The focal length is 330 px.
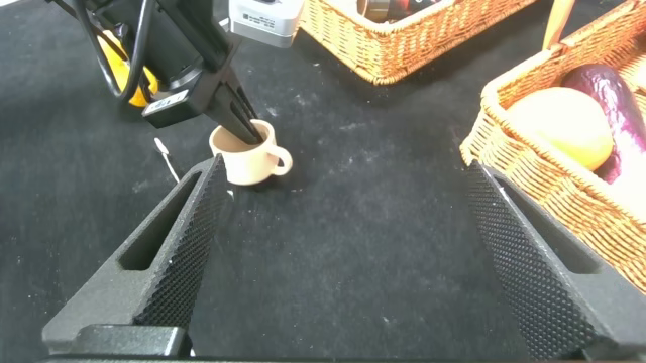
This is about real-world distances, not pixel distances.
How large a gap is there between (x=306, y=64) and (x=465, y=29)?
0.622 ft

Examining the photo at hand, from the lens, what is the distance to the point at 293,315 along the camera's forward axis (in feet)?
0.78

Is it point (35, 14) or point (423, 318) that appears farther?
point (35, 14)

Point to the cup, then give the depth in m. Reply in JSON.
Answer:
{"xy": [252, 160], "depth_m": 0.282}

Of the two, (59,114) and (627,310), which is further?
(59,114)

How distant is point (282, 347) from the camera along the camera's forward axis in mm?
227

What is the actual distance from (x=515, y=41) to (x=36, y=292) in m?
0.54

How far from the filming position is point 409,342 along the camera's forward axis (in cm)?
22.1

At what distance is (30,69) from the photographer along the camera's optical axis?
442mm

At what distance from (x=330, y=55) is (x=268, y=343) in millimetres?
324

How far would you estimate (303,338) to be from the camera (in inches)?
9.02

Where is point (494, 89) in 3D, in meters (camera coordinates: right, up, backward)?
(0.132, 0.073, -0.248)

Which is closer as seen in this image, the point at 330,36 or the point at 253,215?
the point at 253,215

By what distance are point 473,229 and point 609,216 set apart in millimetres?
84

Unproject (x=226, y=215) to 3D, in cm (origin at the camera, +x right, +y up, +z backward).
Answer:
(-8.4, -2.7, -29.0)

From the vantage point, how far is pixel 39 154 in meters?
0.35

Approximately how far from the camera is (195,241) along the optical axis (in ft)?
0.32

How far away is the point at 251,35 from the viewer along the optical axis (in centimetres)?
20.5
